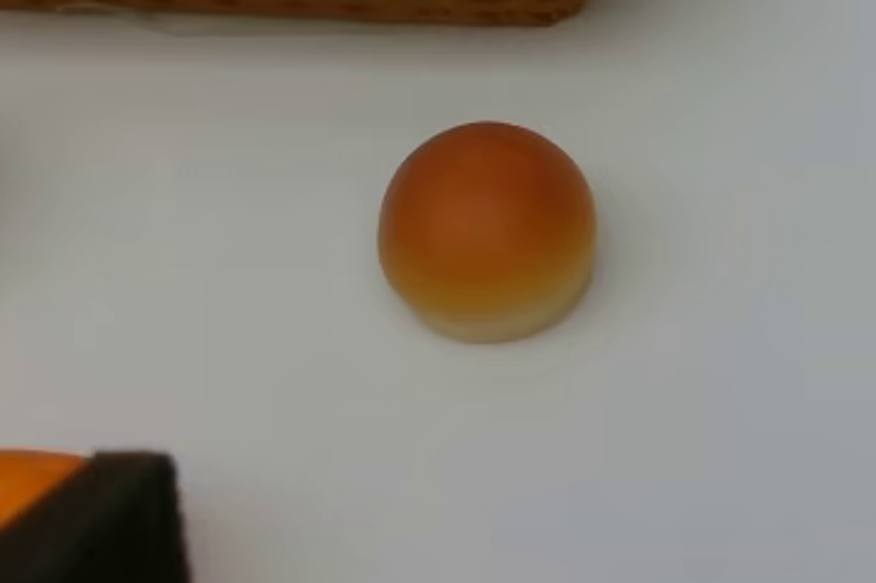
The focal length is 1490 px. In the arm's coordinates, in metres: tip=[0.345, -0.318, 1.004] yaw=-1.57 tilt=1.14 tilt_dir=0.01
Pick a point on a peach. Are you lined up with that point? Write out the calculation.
Peach: pixel (485, 230)
Going straight down, the gripper lands: below the picture
Offset right in the picture ≈ -0.042 m
Offset up in the picture ≈ 0.196 m
Picture right, in the arm's axes = (cos(yaw), sin(yaw)) = (cos(-1.57), sin(-1.57)) = (0.001, -1.000)
Picture up, in the arm's axes = (-sin(yaw), cos(yaw)) = (1.000, 0.001)
Move = offset right · picture right + offset up · picture up = -0.042 · (0.001, -1.000) + 0.196 · (1.000, 0.001) = (0.196, 0.042) m
Goal = tip + move = (0.345, -0.318) + (0.196, 0.042) = (0.541, -0.276) m
Length of the move = √(0.196² + 0.042²) = 0.200 m
Lined up (within 0.02 m)? 0.200 ≥ 0.02, so no
